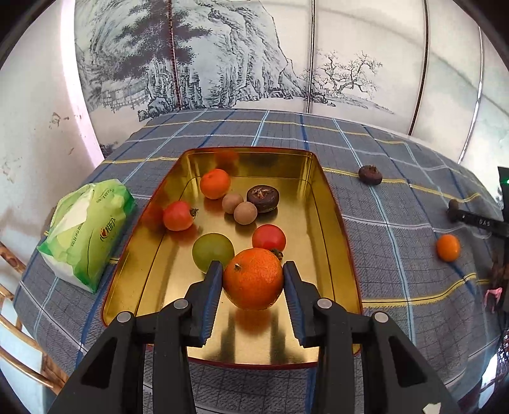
**The red tomato at (x=269, y=238) or the dark brown fruit at (x=262, y=196), which one's closer?**
red tomato

**For a 1.9 centimetres opening, is the dark brown fruit at (x=262, y=196) narrow enough?**
no

**What's the minimum gripper opening that fits around the round brown fruit at (x=244, y=214) (centimeters)? Leave out the unit.**
2.5

